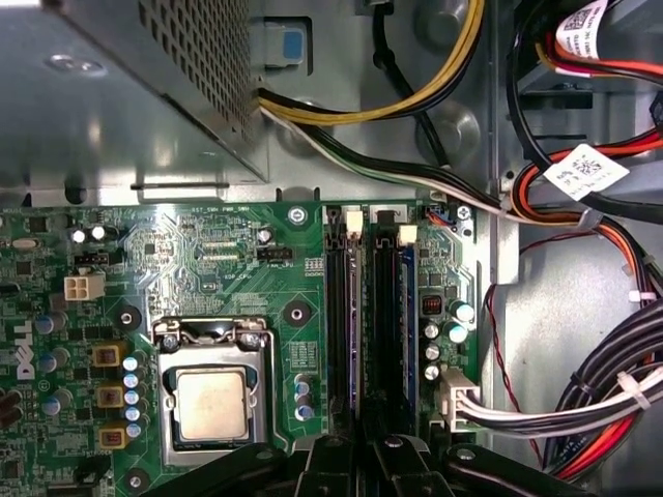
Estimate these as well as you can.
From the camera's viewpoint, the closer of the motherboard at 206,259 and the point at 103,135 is the point at 103,135.
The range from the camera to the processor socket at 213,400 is 179 mm.
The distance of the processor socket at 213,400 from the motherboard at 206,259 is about 62 mm.
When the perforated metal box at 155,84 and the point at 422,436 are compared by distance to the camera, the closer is the perforated metal box at 155,84.
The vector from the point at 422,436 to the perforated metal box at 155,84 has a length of 169 mm.
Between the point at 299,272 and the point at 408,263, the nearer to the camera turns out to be the point at 408,263.
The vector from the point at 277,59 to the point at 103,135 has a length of 120 mm.
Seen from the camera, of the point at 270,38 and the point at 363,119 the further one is the point at 270,38.
